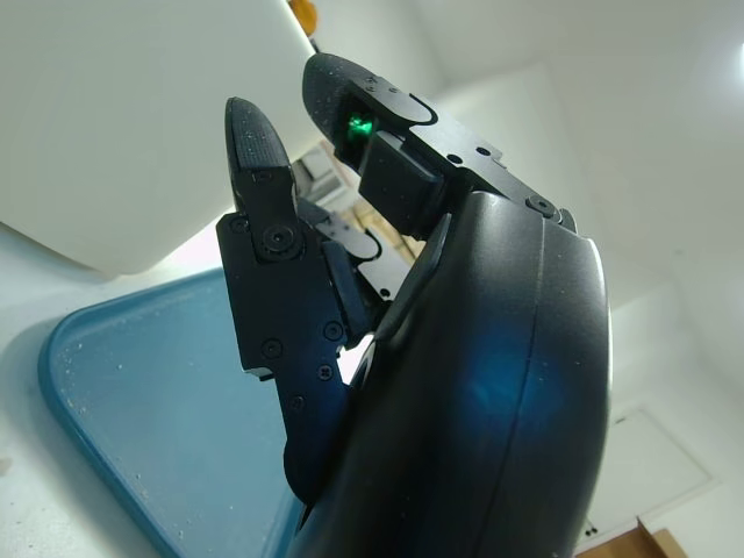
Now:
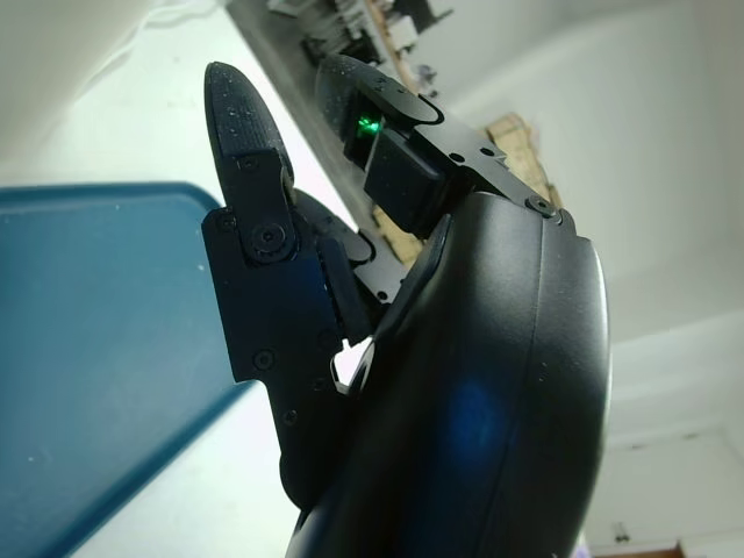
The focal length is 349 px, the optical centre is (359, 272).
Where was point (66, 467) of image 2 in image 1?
[244, 483]
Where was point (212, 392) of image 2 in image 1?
hidden
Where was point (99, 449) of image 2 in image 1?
[258, 464]
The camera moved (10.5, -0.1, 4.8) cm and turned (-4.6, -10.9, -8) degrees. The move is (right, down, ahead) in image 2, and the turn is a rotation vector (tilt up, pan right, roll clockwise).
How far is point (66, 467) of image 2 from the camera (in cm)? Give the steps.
In image 1: (244, 483)
Lens distortion: small
Corrected for the turn = (244, 483) rotated by (4.6, 10.9, 8) degrees = (294, 426)
Parallax in x = 294 - 66 = 228 px
Pixels from centre = 294 - 359 = -65 px
Depth = (focal length · move right - pixels from centre · move ahead) / parallax = (349 · 10.5 - (-65) · 4.8) / 228 = (3664.5 - (-312)) / 228 = 3976.5 / 228 = 17.4 cm
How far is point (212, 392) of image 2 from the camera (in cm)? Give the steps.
In image 1: hidden, so can't triangulate
Depth by eye ≈ 25.2 cm
